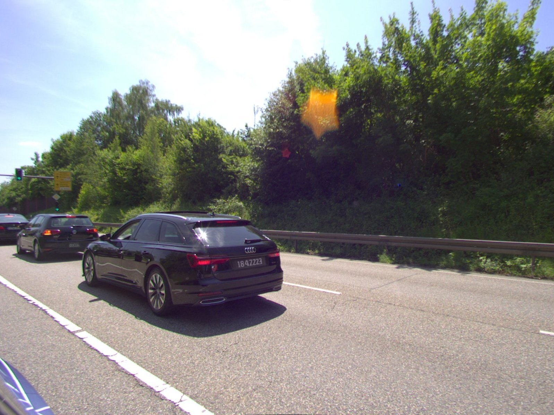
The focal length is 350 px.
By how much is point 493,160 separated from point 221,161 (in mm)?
16888

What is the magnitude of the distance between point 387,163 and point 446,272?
9251 mm

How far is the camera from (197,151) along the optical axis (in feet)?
85.4

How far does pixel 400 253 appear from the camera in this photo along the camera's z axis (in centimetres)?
1174

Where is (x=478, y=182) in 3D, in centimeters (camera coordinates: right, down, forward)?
(742, -88, 1243)

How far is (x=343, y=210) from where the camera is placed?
15.3m

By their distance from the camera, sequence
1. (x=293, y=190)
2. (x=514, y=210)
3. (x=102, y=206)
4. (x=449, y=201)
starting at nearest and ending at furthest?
(x=514, y=210), (x=449, y=201), (x=293, y=190), (x=102, y=206)

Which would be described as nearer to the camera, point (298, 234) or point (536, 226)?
point (536, 226)

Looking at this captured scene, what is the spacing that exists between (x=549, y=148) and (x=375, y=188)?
644 centimetres

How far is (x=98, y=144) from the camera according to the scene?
5399 cm

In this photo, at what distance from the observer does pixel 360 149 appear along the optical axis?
14.3 metres

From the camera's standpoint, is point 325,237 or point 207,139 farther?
point 207,139

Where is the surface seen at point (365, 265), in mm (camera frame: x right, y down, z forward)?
(2666, 1688, 10332)

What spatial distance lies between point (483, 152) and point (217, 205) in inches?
593

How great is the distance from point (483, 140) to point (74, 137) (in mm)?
66603

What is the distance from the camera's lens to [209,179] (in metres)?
25.3

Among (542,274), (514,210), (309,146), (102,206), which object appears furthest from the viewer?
(102,206)

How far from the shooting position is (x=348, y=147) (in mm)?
14842

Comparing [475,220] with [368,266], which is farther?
[475,220]

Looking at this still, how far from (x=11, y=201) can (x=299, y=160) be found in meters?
77.7

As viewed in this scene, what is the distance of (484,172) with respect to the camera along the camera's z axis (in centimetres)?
1239

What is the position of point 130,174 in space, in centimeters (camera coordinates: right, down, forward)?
(-1376, -301, 3302)

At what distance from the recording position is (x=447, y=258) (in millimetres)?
10249
